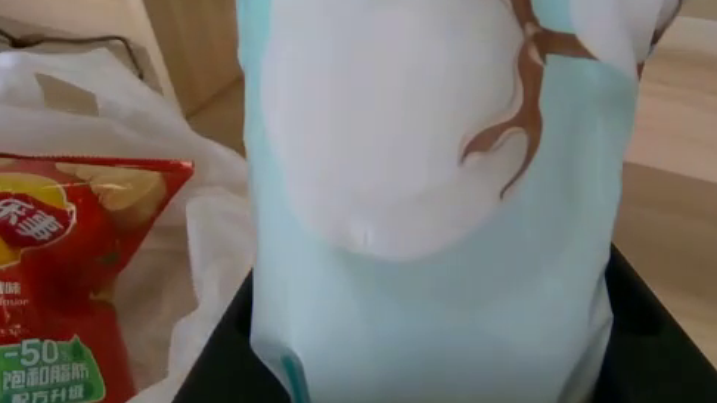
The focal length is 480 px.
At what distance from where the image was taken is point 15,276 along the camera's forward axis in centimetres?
24.9

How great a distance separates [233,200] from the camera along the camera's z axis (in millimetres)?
282

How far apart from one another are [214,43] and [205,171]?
0.241 metres

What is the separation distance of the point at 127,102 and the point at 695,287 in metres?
0.417

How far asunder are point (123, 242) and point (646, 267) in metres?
0.368

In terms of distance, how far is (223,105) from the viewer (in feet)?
1.724

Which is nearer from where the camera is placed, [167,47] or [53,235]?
[53,235]

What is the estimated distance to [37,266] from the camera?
26.3 centimetres

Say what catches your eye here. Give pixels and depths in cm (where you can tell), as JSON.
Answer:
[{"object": "crisp packet", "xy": [30, 300], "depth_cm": 25.0}, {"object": "shopping bag", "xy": [118, 108], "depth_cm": 33.6}, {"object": "pack", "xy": [428, 167]}]

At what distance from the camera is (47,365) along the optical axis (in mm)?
244

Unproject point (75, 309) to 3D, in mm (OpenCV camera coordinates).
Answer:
(-161, 62, 285)

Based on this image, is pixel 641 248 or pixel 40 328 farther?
pixel 641 248

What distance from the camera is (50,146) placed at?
13.83 inches

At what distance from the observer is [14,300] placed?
244 millimetres

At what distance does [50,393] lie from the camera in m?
0.243

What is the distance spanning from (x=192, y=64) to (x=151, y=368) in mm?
313

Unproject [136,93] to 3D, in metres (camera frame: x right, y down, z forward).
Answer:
(-0.148, -0.072, 0.335)

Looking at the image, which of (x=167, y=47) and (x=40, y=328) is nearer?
(x=40, y=328)
